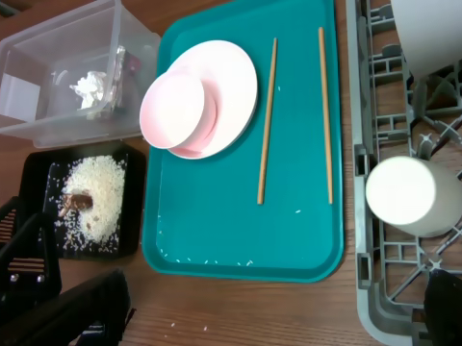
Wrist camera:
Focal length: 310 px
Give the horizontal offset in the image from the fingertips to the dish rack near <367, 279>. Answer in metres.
Close to 0.078 metres to the right.
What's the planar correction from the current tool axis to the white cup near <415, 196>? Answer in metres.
The gripper should go 0.109 metres to the right and 0.049 metres down.
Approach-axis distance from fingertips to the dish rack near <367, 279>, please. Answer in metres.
0.133 metres in the pointing direction.
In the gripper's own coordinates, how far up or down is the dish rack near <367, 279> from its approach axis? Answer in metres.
In the tool frame, the vertical correction needed to align with the dish rack near <367, 279> is 0.123 metres down.
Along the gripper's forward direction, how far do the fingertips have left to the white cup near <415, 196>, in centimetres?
Roughly 14.4 centimetres ahead of the tips.
